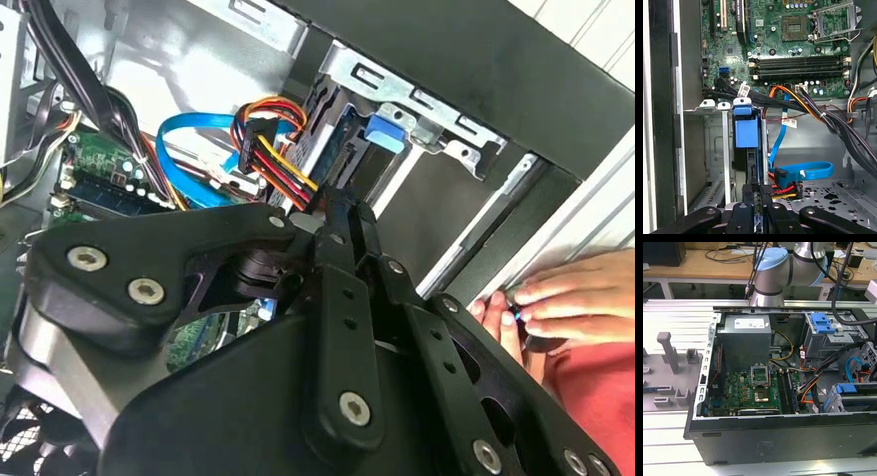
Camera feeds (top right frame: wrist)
From where the picture was taken, the disk located at (746, 131) is about nineteen centimetres away.
From where the picture was taken, the point at (848, 114) is about thirty-one centimetres away.
From where the picture was taken, the point at (850, 191) is about thirty-two centimetres away.
